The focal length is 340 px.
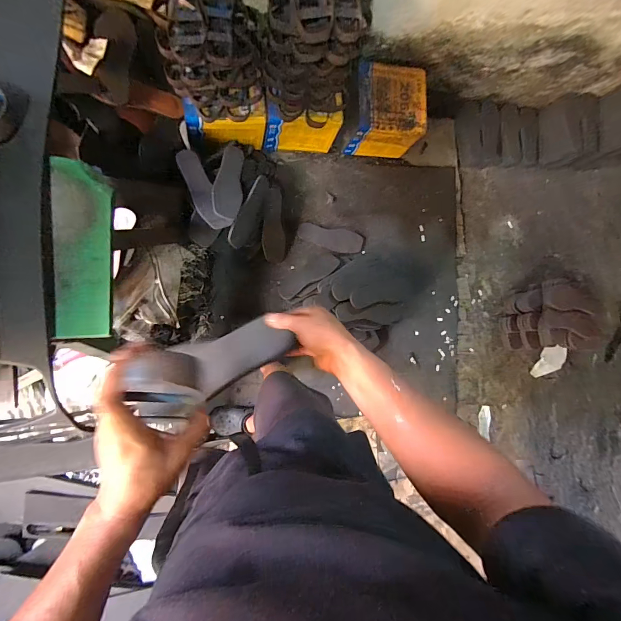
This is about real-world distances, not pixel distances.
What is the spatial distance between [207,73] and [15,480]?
1233 millimetres

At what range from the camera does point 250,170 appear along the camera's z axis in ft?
3.838

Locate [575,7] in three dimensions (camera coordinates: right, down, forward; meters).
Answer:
(0.786, -0.897, 1.005)

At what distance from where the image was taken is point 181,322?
101.3 centimetres

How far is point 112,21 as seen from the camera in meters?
0.898

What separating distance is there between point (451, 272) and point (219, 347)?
4.141 ft

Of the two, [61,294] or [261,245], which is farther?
[261,245]

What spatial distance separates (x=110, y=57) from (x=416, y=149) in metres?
1.053

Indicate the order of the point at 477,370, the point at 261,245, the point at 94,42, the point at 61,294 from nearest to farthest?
the point at 61,294 → the point at 94,42 → the point at 261,245 → the point at 477,370

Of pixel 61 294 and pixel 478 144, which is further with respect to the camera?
pixel 478 144

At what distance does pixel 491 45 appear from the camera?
111.9 centimetres

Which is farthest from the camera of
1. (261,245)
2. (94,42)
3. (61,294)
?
(261,245)

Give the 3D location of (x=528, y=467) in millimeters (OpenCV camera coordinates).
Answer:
(919, 663, 1432)

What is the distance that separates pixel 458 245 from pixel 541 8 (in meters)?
0.776

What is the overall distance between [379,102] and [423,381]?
105.0cm

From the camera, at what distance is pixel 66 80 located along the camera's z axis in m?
0.848

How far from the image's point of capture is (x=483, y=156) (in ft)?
5.052

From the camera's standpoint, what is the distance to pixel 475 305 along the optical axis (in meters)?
1.480

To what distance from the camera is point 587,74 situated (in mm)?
1270

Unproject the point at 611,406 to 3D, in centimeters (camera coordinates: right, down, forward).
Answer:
(140.7, 45.0, 158.4)

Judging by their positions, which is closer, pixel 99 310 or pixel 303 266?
pixel 99 310

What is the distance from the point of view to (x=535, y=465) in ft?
4.824

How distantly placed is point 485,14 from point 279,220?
0.899m
